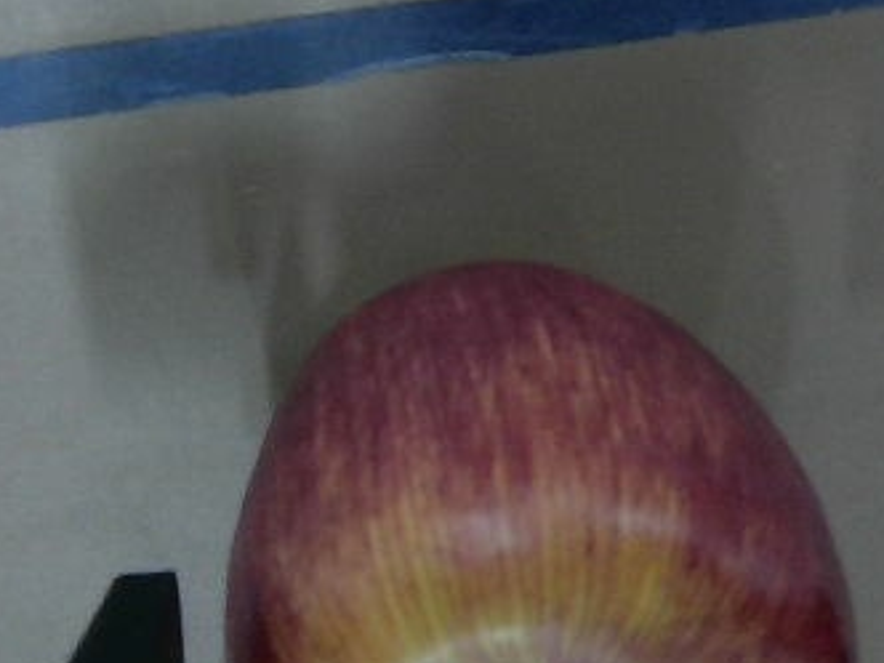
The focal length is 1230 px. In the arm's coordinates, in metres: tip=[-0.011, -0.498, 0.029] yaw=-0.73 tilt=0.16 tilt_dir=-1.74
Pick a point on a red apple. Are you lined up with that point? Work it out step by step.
Red apple: at (533, 544)
Where the gripper would land: (550, 594)
Gap right in the image ≈ -0.006 m
Gap up in the image ≈ 0.024 m
Image right, in the arm's axes = (cos(yaw), sin(yaw)) = (cos(-0.73), sin(-0.73)) = (0.745, -0.667)
Image up, in the arm's axes = (-sin(yaw), cos(yaw)) = (0.667, 0.745)
Move = gap right × image right + gap up × image up = -0.006 × (0.745, -0.667) + 0.024 × (0.667, 0.745) = (0.012, 0.022) m
Target = tip + move = (-0.011, -0.498) + (0.012, 0.022) = (0.001, -0.476) m
Distance to move = √(0.012² + 0.022²) = 0.025 m
Lined up (within 0.02 m)? 0.025 ≥ 0.02, so no
